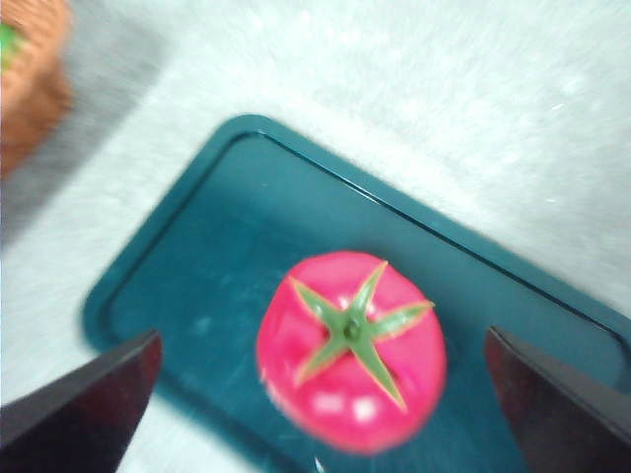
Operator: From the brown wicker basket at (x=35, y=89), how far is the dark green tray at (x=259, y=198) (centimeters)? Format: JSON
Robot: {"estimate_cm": 12.9}
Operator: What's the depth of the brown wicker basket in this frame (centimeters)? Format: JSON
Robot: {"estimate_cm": 23.5}
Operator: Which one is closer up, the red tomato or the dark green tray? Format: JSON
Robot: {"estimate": "red tomato"}
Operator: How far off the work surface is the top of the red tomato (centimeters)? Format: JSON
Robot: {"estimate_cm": 7.2}
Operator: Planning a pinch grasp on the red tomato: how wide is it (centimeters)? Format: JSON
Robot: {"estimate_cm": 7.5}
